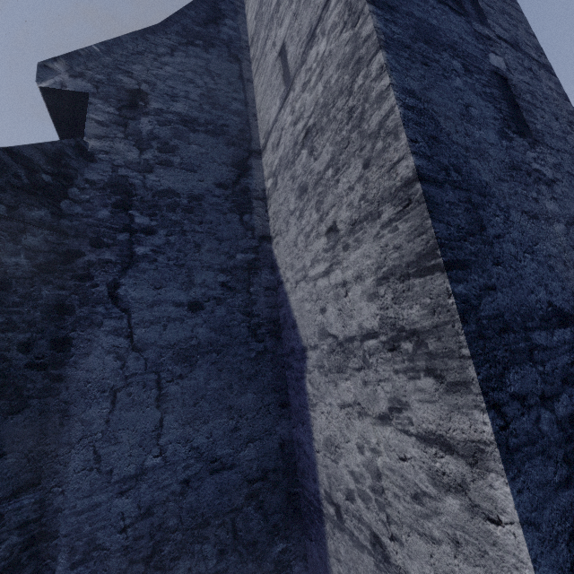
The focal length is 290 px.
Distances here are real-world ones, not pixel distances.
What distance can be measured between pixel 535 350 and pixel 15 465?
404 cm

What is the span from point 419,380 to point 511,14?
5.32m

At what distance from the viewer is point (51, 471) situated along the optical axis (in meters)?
2.57

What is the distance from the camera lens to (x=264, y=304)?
387 centimetres

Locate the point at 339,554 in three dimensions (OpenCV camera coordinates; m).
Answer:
(0.47, 2.40, 2.57)

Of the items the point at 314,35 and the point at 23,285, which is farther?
the point at 314,35

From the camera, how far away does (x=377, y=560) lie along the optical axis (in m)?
2.13

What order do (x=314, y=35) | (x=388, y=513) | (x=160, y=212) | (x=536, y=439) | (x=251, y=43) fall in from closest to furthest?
(x=536, y=439) → (x=388, y=513) → (x=314, y=35) → (x=160, y=212) → (x=251, y=43)

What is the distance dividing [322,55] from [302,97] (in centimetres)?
47

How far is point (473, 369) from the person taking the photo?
150 cm

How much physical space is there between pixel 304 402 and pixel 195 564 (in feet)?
5.90

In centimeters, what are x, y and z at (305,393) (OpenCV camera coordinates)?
(20, 118, 320)

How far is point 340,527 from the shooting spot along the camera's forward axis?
8.41 feet

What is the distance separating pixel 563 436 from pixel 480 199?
5.06 feet

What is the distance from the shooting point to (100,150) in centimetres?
367

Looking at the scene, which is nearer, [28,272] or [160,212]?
[28,272]

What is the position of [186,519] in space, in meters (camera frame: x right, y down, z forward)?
(-0.99, 2.30, 2.83)

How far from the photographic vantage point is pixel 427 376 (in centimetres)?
176

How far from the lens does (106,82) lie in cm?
400

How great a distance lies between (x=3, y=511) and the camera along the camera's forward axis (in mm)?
2270

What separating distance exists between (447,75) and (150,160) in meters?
3.55

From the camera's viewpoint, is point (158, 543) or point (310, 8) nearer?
point (158, 543)

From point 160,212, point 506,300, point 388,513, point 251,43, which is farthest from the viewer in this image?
point 251,43
